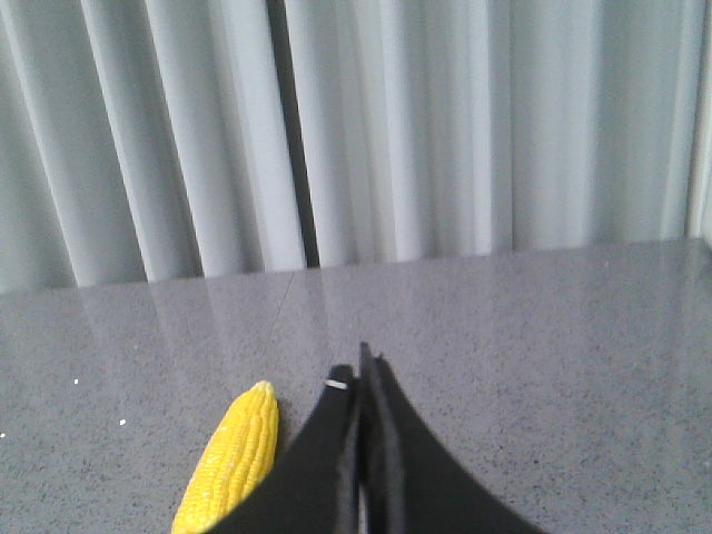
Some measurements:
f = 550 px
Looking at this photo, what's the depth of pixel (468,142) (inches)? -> About 29.3 inches.
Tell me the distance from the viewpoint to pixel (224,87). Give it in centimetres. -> About 75.9 centimetres.
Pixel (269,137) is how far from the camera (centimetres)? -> About 75.7 centimetres.
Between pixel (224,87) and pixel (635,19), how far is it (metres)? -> About 0.535 metres.
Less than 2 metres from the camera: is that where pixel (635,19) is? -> Yes.
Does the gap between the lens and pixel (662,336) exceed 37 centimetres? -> Yes.
